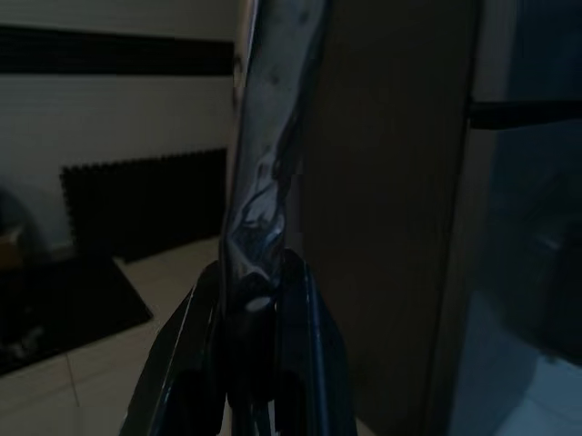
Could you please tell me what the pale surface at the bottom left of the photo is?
A tiled floor
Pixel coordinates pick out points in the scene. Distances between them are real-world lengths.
Estimate the distance that separates the spot at pixel (242,424) and the spot at pixel (234,295).
1.0 inches
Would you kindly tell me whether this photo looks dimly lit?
Yes, it does.
Is the spot at pixel (234,295) set back farther from the camera than the spot at pixel (556,306)?
no
Along the viewing direction, how far away is the point seen at (264,182)?
2.7 inches
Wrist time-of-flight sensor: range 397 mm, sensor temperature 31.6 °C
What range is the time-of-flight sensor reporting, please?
397 mm
Length of the straight line joining the spot at pixel (514,421) and the point seen at (264,182)?
44.5 inches
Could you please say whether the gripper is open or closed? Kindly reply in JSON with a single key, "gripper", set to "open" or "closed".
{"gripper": "closed"}
